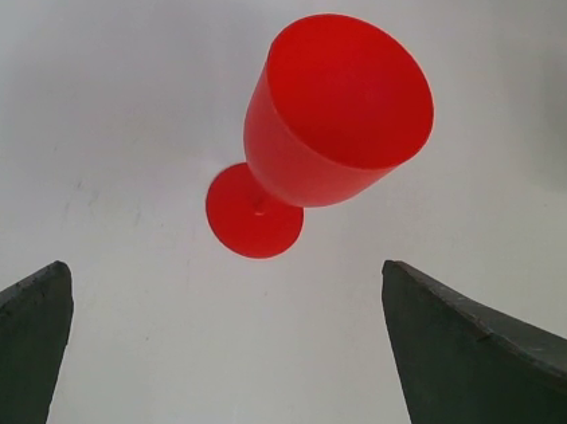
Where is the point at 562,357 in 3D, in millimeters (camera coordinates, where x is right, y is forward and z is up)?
(42, 84, -22)

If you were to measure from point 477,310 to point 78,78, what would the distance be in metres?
0.355

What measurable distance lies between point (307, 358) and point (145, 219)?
0.492 feet

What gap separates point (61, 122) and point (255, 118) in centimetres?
19.1

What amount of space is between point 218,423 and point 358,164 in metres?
0.204

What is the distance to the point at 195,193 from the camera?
382 millimetres

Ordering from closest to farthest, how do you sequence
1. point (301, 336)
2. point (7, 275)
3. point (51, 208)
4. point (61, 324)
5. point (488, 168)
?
point (61, 324) → point (7, 275) → point (51, 208) → point (301, 336) → point (488, 168)

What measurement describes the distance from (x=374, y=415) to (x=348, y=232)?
0.436 feet

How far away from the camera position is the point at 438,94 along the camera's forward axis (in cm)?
48.3

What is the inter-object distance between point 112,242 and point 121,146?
7.3 cm

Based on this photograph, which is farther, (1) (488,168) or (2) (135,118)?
(1) (488,168)

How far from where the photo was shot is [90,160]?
14.35 inches

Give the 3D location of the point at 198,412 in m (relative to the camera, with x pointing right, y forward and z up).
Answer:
(-0.056, 0.335, -0.131)

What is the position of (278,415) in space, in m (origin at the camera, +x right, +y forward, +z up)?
(-0.004, 0.351, -0.136)

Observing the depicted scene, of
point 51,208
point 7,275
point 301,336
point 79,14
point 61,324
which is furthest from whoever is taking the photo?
point 79,14

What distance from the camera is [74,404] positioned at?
314 millimetres

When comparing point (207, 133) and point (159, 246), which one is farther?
point (207, 133)

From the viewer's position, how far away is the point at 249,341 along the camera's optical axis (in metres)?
0.360

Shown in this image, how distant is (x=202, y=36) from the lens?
16.80 inches

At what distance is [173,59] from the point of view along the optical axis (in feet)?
1.350

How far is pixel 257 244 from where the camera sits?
15.02 inches

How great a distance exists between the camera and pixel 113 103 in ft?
1.258

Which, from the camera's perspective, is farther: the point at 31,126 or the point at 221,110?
the point at 221,110
